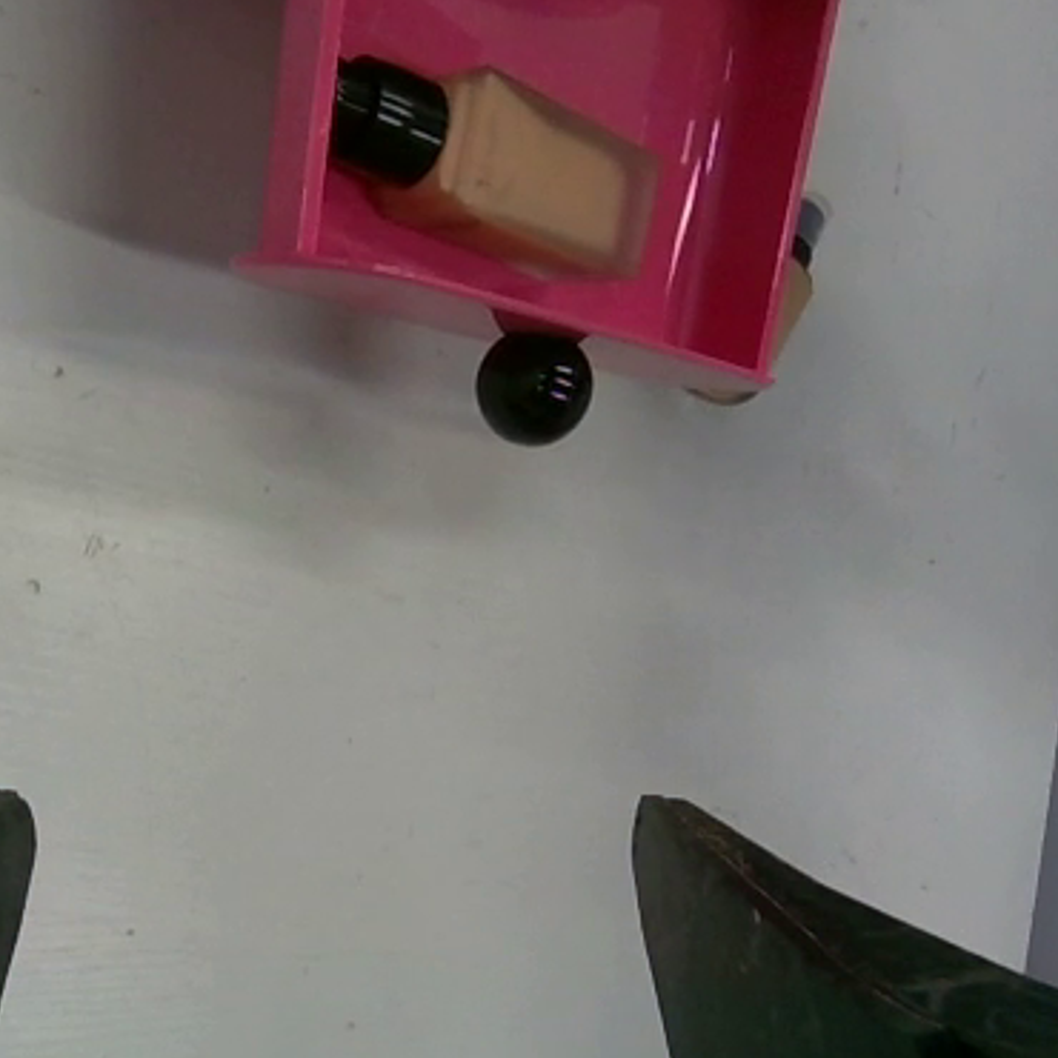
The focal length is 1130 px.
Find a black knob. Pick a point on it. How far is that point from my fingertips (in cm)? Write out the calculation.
Where the fingertips would meet: pixel (327, 818), depth ≈ 14.9 cm
Black knob: pixel (533, 387), depth ≈ 28.4 cm
Forward = object depth - fingertip depth = 28.4 - 14.9 = 13.5 cm
Right of the fingertips ≈ 4.7 cm
Down from the fingertips ≈ -9.4 cm
Total distance = √(forward² + right² + down²) = √(13.5² + 4.7² + (-9.4)²) = 17.1 cm
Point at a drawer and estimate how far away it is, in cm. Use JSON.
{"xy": [733, 195], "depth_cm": 33.3}
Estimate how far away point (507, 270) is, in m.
0.283
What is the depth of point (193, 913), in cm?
32.8
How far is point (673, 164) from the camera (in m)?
0.330
